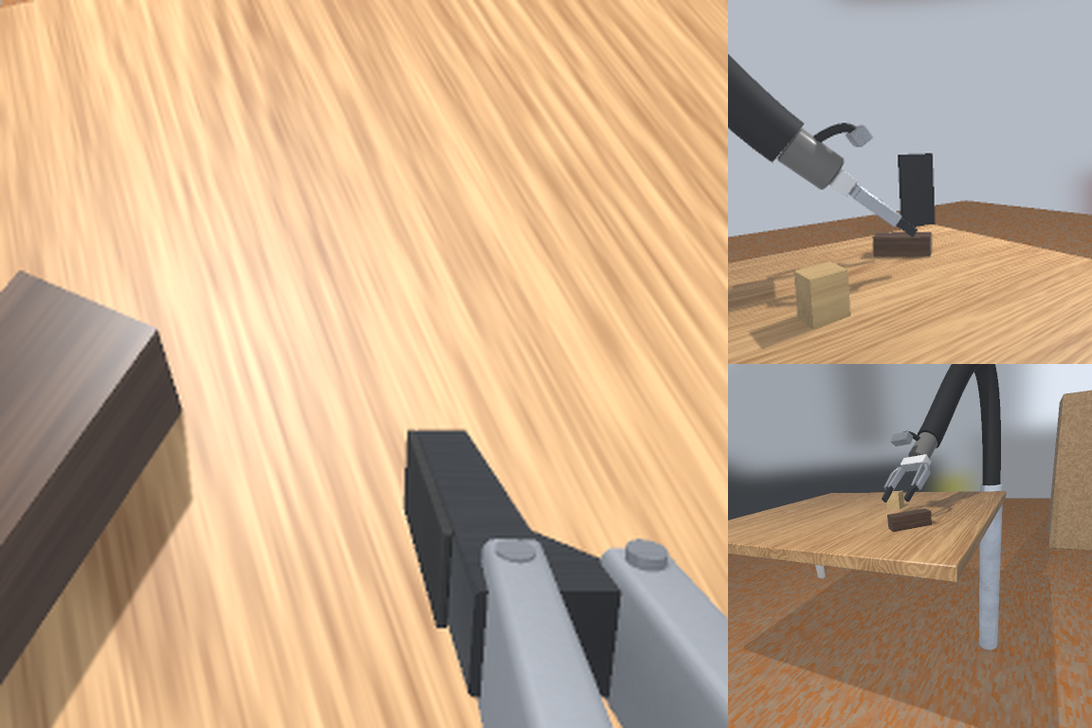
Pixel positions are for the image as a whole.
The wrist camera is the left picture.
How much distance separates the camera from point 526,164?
0.27 metres

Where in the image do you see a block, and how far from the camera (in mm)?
[24,534], 175 mm

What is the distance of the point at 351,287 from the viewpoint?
0.801ft

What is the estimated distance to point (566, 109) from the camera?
0.28 metres

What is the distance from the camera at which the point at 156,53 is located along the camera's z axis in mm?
295

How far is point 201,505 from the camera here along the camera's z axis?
0.692 feet

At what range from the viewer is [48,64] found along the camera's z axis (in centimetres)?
29.2

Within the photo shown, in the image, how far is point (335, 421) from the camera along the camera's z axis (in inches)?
8.77

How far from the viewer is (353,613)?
0.20 m
